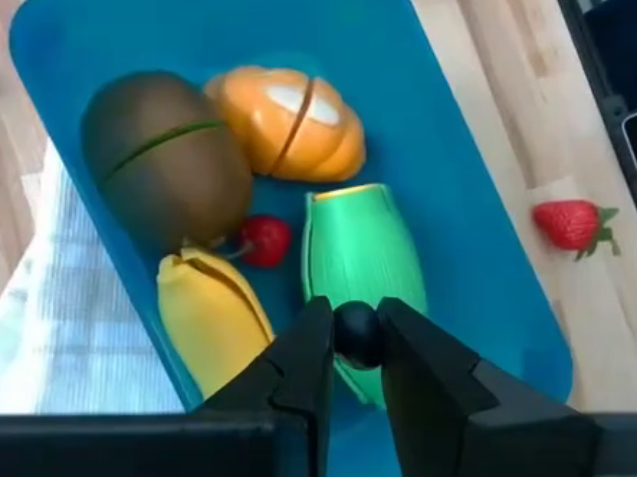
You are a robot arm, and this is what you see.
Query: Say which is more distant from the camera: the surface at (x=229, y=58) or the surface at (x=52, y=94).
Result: the surface at (x=229, y=58)
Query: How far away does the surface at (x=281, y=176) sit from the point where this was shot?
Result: 7.7 in
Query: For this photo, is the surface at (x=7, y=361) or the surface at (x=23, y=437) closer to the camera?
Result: the surface at (x=23, y=437)
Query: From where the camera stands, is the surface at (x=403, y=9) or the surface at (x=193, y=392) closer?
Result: the surface at (x=193, y=392)
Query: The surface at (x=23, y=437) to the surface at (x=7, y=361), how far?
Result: 6.3 in
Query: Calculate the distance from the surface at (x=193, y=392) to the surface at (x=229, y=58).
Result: 4.9 in
